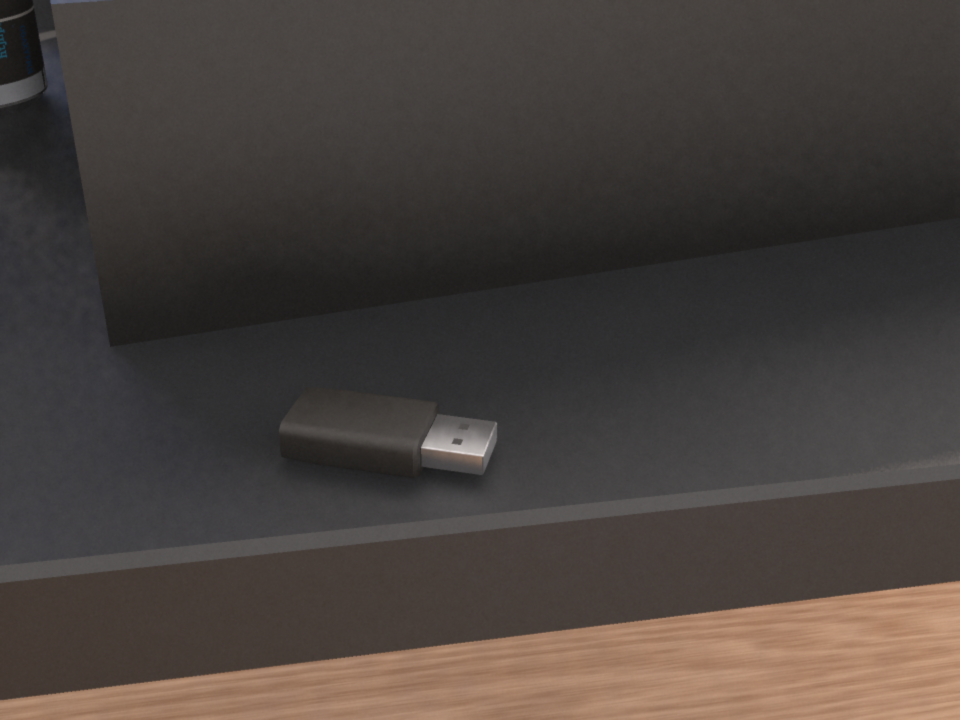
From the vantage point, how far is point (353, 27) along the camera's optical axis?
24.0 cm

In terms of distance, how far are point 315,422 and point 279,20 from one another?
8.5 cm

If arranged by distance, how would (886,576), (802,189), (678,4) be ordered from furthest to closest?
1. (802,189)
2. (678,4)
3. (886,576)

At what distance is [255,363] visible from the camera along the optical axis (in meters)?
0.25

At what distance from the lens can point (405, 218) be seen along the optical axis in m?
0.27

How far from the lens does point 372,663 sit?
3.920 feet

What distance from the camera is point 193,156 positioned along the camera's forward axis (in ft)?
0.79

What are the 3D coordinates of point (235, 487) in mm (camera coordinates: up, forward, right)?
(-23, 209, -45)

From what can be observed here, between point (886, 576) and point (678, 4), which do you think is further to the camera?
point (678, 4)

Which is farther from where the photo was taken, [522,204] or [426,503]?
[522,204]

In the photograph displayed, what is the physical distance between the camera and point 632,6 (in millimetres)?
260

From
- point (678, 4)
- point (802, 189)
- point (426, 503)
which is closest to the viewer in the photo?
point (426, 503)

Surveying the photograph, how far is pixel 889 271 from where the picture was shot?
29.4 centimetres

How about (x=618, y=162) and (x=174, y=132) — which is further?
(x=618, y=162)

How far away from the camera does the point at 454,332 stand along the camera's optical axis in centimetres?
26.2

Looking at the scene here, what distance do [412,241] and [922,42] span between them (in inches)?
5.61

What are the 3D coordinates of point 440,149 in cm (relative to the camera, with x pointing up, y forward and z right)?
(4.8, 26.0, -0.9)

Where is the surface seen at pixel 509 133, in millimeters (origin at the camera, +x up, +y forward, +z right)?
(53, 264, 7)

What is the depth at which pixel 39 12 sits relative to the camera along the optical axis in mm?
508

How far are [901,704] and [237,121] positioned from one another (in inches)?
43.42

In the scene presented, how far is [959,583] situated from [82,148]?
128.9cm

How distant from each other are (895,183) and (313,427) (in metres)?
0.19

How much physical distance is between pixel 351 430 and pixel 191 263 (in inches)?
2.66
